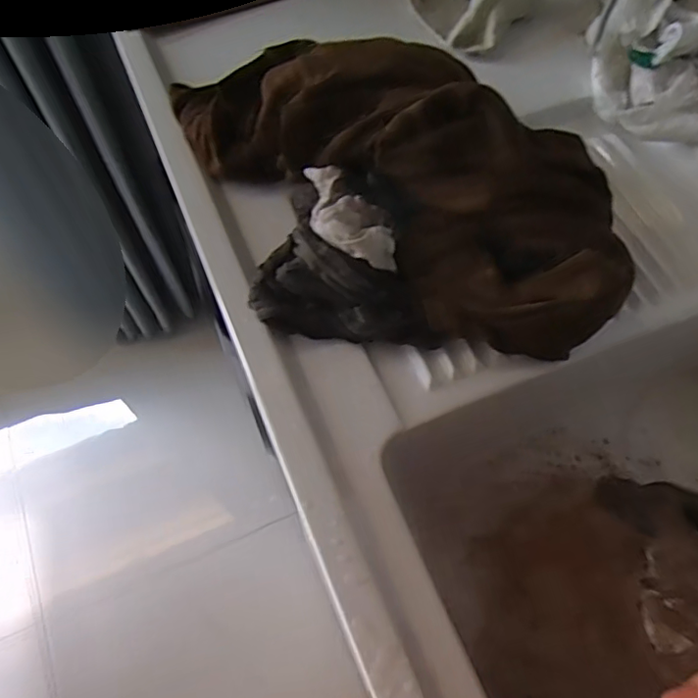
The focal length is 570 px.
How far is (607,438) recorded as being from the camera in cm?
53.5

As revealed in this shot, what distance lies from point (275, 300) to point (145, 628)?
1.134m

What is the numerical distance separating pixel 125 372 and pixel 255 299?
46.48 inches

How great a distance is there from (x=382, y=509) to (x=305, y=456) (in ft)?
0.195

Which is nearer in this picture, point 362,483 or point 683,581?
point 683,581

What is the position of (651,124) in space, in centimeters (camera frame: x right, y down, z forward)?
(27.1, -20.1, 51.1)

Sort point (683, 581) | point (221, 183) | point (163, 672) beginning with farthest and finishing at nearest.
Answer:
1. point (163, 672)
2. point (221, 183)
3. point (683, 581)

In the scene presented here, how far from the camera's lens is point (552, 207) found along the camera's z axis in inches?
14.85

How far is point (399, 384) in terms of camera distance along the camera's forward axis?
1.333 ft

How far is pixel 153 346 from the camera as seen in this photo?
57.61 inches

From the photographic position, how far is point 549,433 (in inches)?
20.88

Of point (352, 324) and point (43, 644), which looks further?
point (43, 644)

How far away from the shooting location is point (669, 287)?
1.539 feet

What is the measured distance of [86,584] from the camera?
1206 mm

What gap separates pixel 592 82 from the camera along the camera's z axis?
1.790 feet

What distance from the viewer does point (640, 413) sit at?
1.762 feet

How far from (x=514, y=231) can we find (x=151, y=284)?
106.5 cm

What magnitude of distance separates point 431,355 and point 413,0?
398 mm

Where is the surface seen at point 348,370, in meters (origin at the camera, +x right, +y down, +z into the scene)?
(0.000, 0.015, 0.407)

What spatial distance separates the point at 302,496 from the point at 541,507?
0.844 ft

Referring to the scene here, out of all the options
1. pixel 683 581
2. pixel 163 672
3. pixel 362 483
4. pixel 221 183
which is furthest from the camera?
pixel 163 672

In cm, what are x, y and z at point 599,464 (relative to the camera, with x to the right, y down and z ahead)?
(23.2, 10.7, 52.8)

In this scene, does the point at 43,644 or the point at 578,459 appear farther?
the point at 43,644
